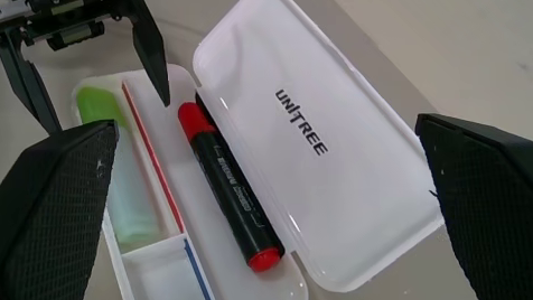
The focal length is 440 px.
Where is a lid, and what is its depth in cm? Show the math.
Location: (335, 168)
Edges: (248, 177), (373, 89)
Size in the image = sqrt((373 - 248)^2 + (177 - 89)^2) = 153 px
Real size: about 9.2 cm
Depth = focal length * real size / size in the image = 440 * 9.2 / 153 = 26.5 cm
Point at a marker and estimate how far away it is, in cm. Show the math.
Location: (258, 241)
Edges: (214, 192), (244, 177)
Size in the image = sqrt((244 - 214)^2 + (192 - 177)^2) = 34 px
Real size: about 2.0 cm
Depth = focal length * real size / size in the image = 440 * 2.0 / 34 = 25.9 cm
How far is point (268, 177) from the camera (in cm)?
27.1
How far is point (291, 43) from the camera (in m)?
0.285
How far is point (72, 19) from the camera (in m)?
0.265
